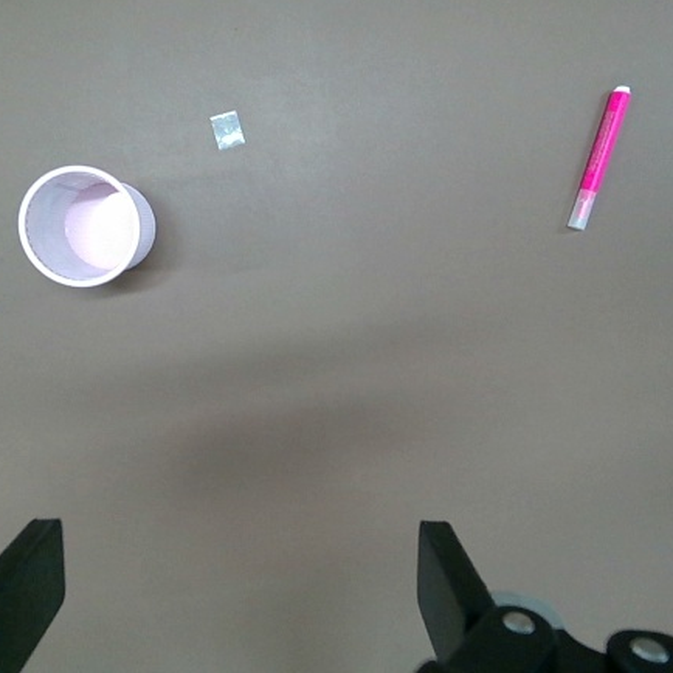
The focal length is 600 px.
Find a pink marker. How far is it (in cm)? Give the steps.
Pixel: (619, 100)
Opposite edges: (576, 229), (623, 86)
Size in pixels = √((623 − 576)² + (229 − 86)²) = 151 px
Real size ≈ 13.2 cm
Distance from the camera = focal length × real size / size in pixels = 600 × 13.2 / 151 = 52.5 cm
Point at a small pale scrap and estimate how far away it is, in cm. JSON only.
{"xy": [230, 137], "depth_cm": 53.4}
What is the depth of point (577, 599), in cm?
60.9
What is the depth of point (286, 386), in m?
0.567
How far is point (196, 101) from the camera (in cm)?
52.9
